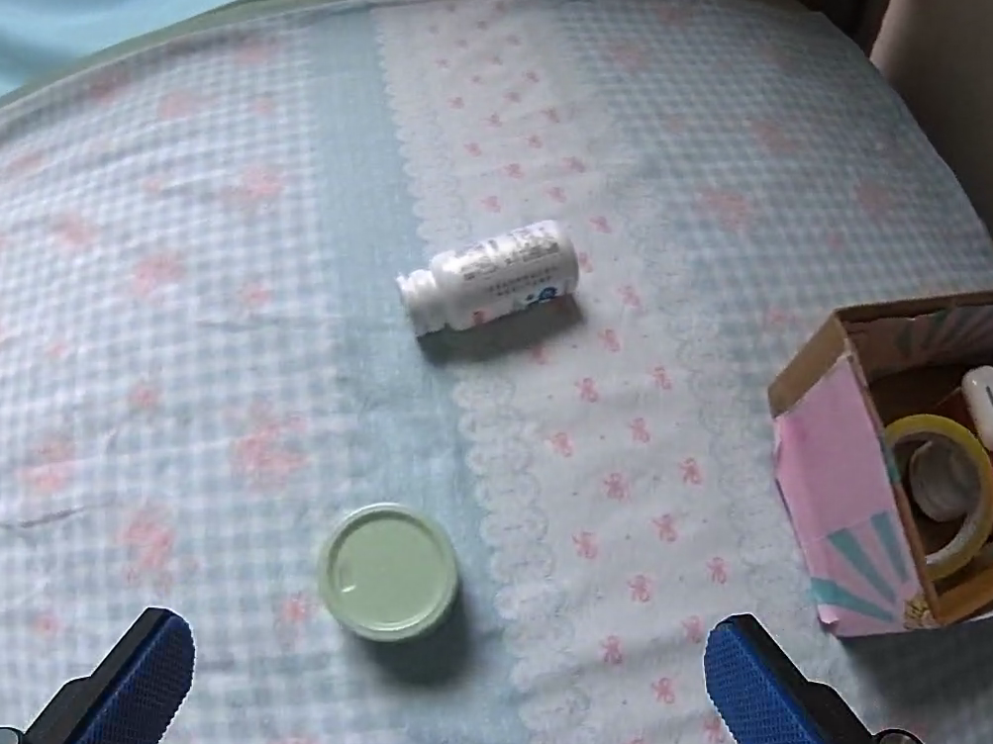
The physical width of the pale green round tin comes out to 7 centimetres.
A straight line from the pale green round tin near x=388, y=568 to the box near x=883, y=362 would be 33 centimetres long.
